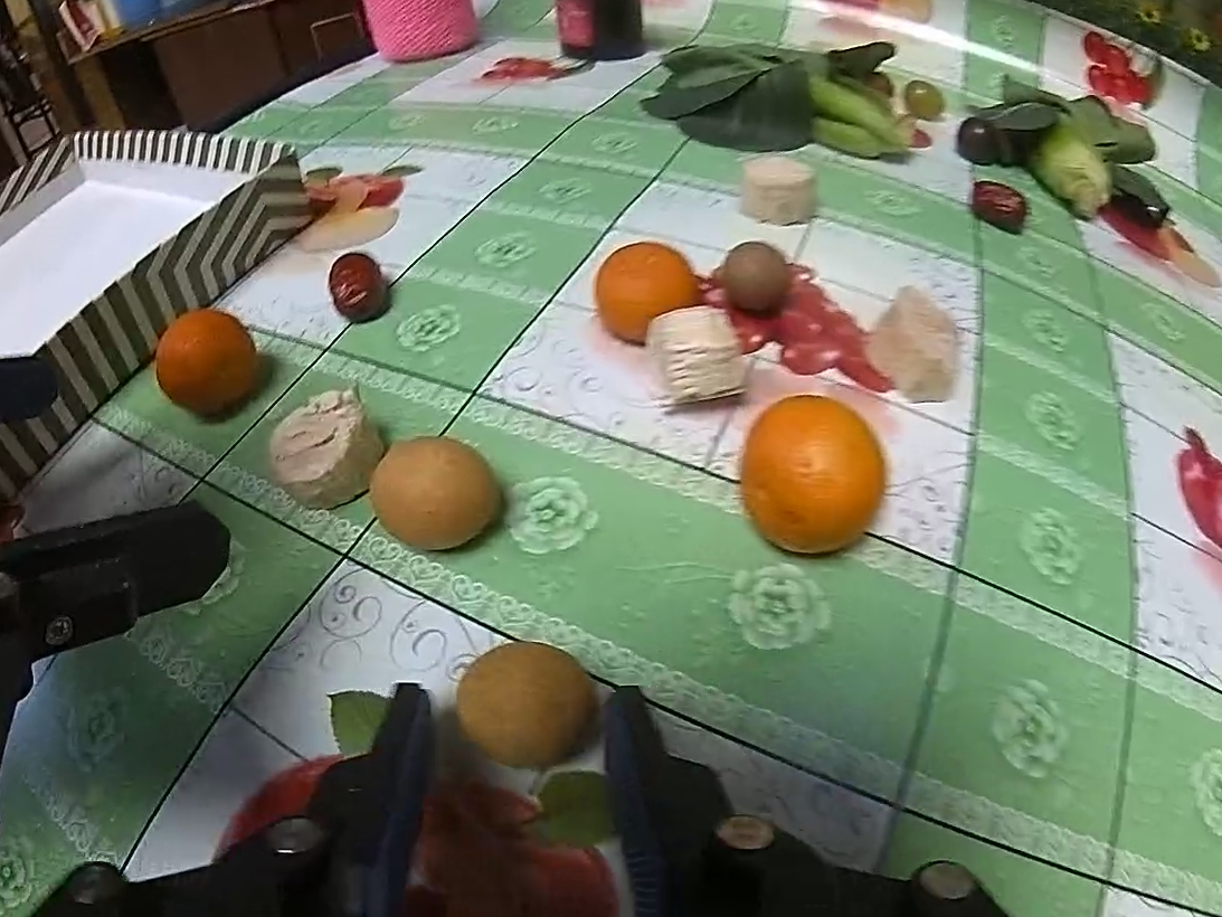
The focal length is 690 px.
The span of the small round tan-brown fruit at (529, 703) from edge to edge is 24 mm.
